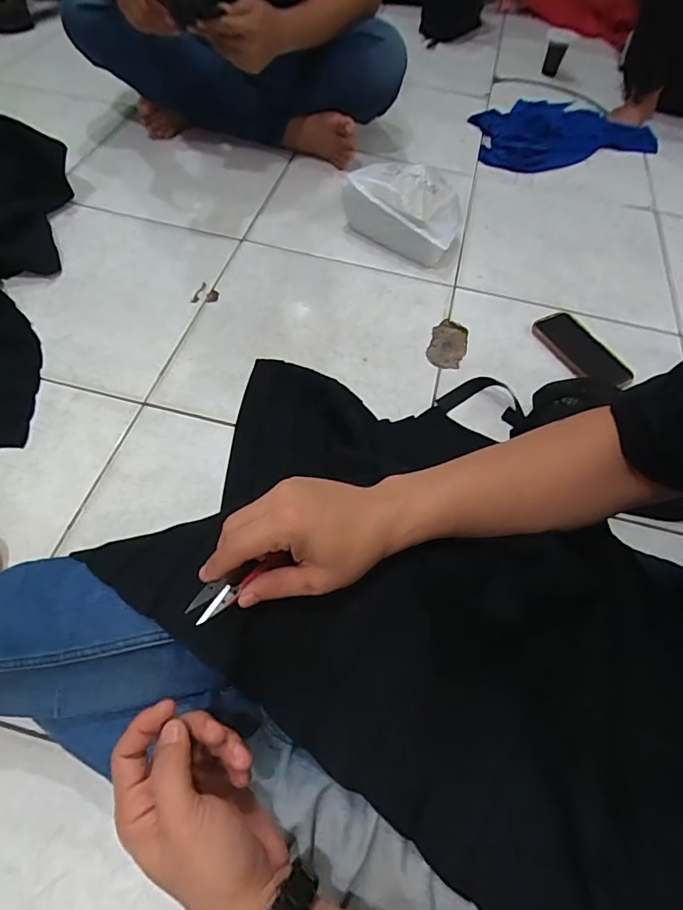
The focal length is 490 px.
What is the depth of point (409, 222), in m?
0.824
